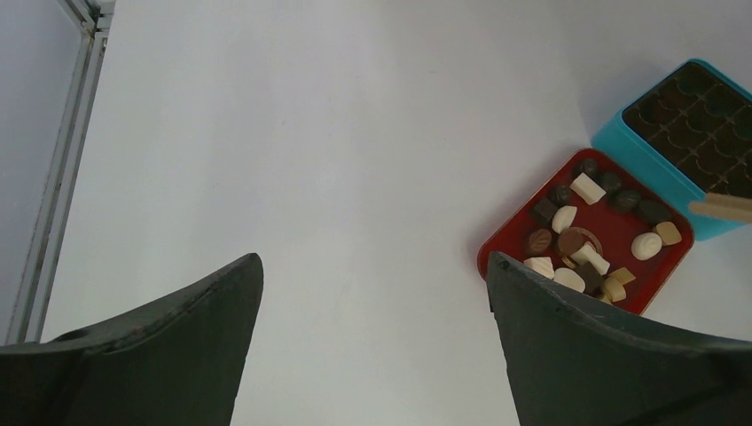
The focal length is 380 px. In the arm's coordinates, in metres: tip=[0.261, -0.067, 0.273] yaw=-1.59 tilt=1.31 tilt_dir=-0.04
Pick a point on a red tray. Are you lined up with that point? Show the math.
Red tray: at (614, 226)
Where the gripper would land if lowered straight down: (359, 341)
Offset right in the image ≈ 0.308 m
Offset up in the image ≈ 0.132 m
Image right, in the arm's axes = (cos(yaw), sin(yaw)) = (cos(-1.59), sin(-1.59)) = (-0.019, -1.000)
Image up, in the arm's axes = (-sin(yaw), cos(yaw)) = (1.000, -0.019)
Move = offset right × image right + offset up × image up = 0.308 × (-0.019, -1.000) + 0.132 × (1.000, -0.019) = (0.126, -0.311) m
Target = tip + move = (0.261, -0.067) + (0.126, -0.311) = (0.387, -0.378) m
Length of the move = √(0.126² + (-0.311)²) = 0.336 m
Lined up (within 0.02 m)? 0.336 ≥ 0.02, so no
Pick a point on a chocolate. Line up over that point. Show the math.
Chocolate: at (539, 239)
Where the gripper would land if lowered straight down: (359, 341)
Offset right in the image ≈ 0.201 m
Offset up in the image ≈ 0.108 m
Image right, in the arm's axes = (cos(yaw), sin(yaw)) = (cos(-1.59), sin(-1.59)) = (-0.019, -1.000)
Image up, in the arm's axes = (-sin(yaw), cos(yaw)) = (1.000, -0.019)
Move = offset right × image right + offset up × image up = 0.201 × (-0.019, -1.000) + 0.108 × (1.000, -0.019) = (0.104, -0.203) m
Target = tip + move = (0.261, -0.067) + (0.104, -0.203) = (0.365, -0.270) m
Length of the move = √(0.104² + (-0.203)²) = 0.228 m
Lined up before moving (within 0.02 m)? 0.228 ≥ 0.02, so no
